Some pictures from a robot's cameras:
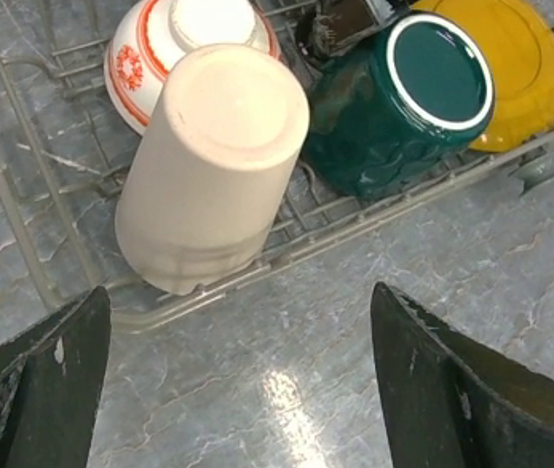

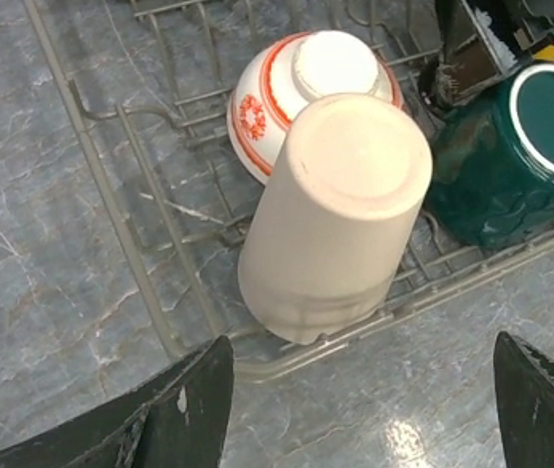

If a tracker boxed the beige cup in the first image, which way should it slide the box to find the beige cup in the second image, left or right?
right
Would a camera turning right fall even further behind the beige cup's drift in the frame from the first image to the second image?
no
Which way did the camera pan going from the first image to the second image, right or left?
left
